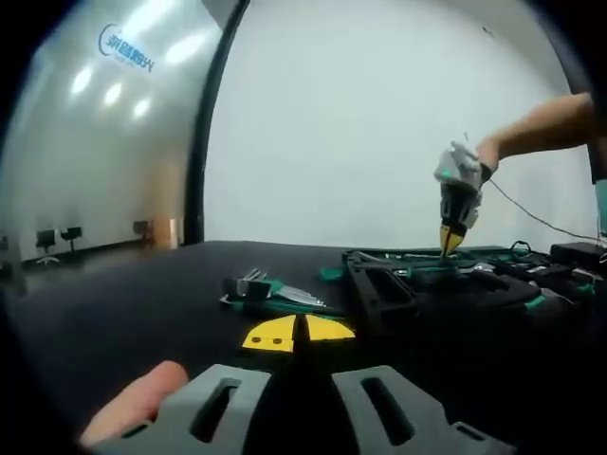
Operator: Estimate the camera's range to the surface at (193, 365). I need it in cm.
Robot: 9.6 cm
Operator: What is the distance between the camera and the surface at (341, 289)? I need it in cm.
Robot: 27.2 cm
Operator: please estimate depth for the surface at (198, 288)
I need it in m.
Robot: 0.235 m
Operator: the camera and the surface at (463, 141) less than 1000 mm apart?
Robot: yep
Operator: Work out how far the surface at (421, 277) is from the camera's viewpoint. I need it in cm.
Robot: 21.2 cm
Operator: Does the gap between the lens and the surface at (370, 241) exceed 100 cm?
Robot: nope
